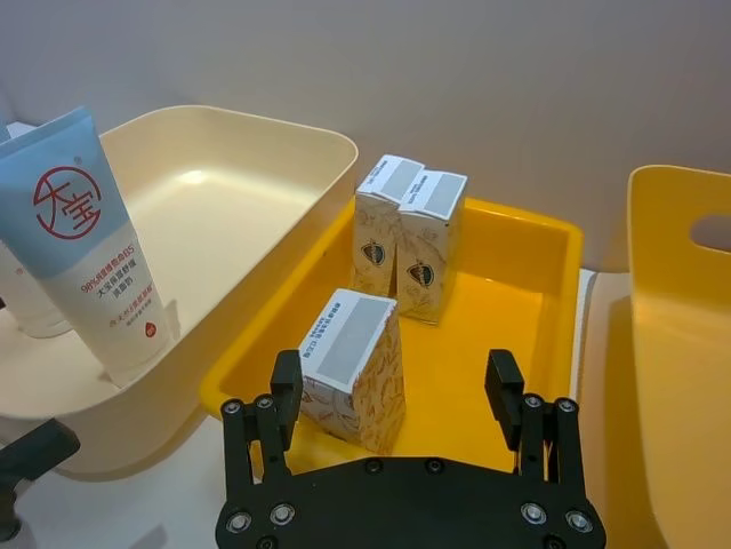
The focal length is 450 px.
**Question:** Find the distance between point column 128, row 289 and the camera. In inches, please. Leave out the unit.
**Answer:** 10.7

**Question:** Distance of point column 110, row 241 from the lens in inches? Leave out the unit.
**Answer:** 10.2

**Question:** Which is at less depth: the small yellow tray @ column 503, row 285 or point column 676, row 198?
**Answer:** point column 676, row 198

